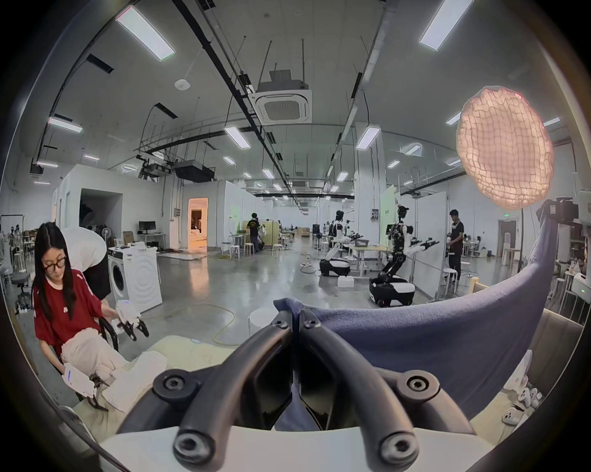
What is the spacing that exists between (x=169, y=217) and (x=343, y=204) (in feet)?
24.063

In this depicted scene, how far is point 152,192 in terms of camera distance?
5472mm

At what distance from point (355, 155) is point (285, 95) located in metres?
4.482

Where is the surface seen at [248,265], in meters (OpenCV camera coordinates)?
(-1.343, 0.834, 4.823)

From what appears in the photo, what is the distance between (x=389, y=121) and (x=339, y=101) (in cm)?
212.7

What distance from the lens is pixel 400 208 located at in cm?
236.1

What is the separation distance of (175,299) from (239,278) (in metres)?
1.599

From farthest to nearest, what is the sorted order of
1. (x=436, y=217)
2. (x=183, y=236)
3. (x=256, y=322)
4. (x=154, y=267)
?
(x=183, y=236), (x=436, y=217), (x=154, y=267), (x=256, y=322)

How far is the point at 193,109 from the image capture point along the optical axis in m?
4.214

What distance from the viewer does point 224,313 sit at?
2.048 metres

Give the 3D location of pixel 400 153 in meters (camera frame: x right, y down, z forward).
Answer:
(4.366, -3.481, 5.915)

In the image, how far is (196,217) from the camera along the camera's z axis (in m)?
6.714

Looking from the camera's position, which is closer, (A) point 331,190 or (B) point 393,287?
(B) point 393,287

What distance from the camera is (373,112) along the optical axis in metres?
4.550

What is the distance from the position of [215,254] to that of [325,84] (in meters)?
6.621

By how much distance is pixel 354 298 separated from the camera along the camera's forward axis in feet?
8.835

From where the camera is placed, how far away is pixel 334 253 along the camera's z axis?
13.083 feet

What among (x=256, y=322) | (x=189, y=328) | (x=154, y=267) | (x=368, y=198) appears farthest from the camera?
(x=368, y=198)

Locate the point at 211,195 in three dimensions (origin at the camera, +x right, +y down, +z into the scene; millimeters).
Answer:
(-3446, -1667, 6488)

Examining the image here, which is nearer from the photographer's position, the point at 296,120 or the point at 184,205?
the point at 296,120

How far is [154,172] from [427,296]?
929.9cm

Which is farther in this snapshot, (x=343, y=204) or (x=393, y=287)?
(x=343, y=204)

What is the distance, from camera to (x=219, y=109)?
446.3cm
